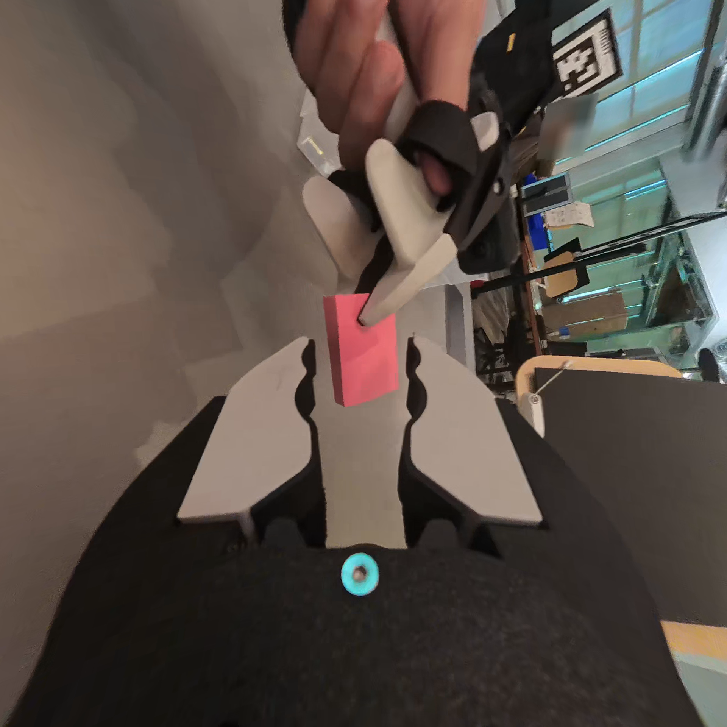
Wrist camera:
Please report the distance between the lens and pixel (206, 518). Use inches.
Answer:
2.4 in
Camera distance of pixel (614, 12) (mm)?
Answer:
3669 mm
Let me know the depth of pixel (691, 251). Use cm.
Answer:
422.8 cm
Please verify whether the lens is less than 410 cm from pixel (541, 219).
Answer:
Yes
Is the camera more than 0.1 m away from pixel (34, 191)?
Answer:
Yes
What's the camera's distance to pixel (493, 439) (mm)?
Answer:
79 mm
